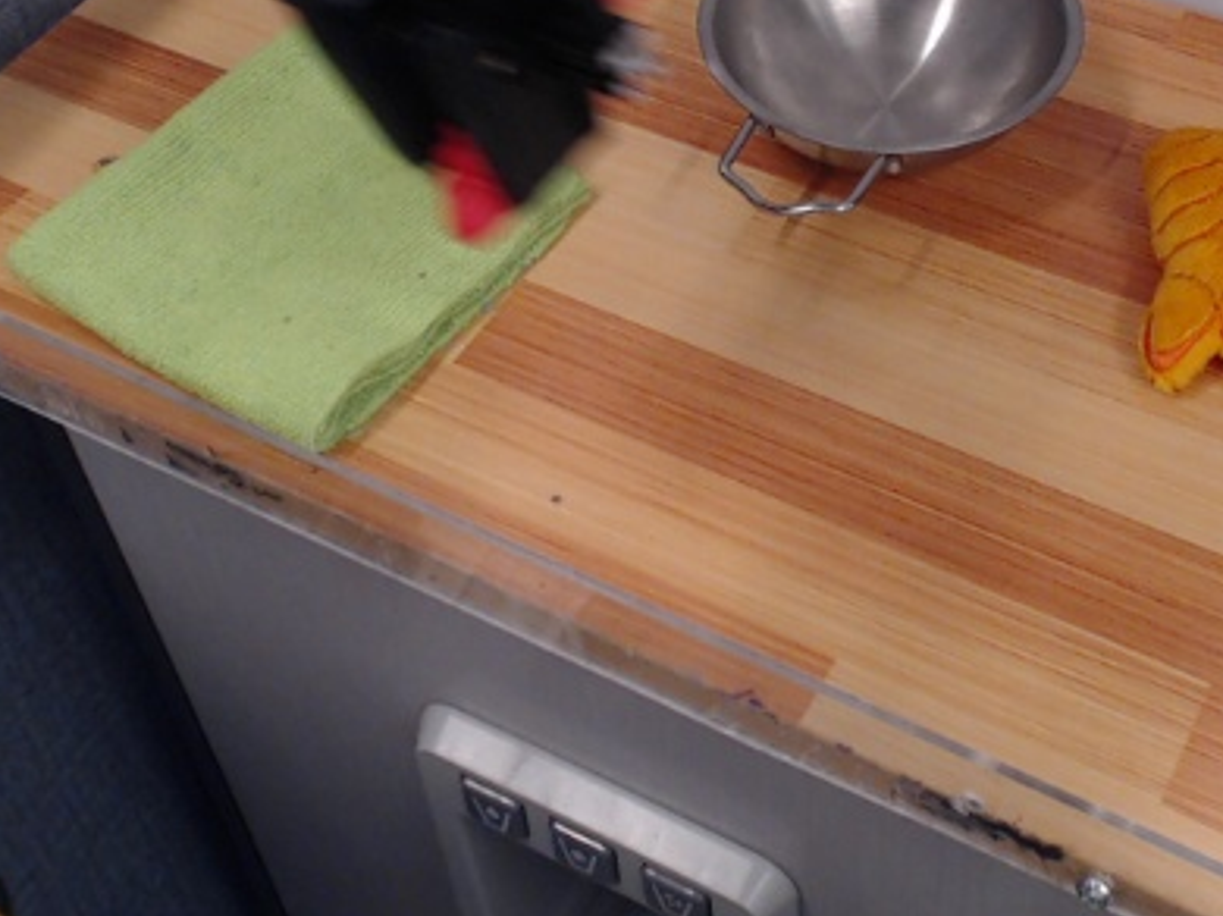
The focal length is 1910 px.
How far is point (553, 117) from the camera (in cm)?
37.5
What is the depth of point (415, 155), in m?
0.393
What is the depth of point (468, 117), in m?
0.358
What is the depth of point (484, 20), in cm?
33.8
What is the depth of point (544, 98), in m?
0.371
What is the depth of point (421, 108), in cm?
39.0
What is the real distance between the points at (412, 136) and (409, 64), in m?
0.016
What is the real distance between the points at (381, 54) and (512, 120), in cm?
4.0
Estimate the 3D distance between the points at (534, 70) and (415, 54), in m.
0.043
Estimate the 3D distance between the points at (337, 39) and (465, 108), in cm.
3.2
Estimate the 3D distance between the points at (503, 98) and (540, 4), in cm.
1.9
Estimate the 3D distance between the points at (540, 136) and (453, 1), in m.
0.041
